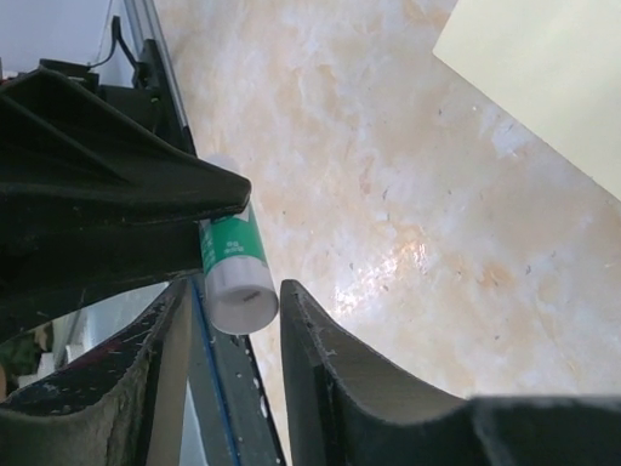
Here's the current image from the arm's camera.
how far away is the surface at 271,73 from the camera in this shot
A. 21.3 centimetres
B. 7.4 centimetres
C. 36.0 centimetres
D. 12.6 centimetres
C
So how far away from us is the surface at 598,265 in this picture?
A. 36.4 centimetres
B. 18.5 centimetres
B
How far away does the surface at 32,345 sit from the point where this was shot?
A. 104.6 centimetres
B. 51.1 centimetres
A
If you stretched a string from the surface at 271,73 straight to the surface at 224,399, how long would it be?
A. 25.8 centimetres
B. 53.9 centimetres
A
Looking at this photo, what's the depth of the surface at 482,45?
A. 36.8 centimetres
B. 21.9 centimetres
B
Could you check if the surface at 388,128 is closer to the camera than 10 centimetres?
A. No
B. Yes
A
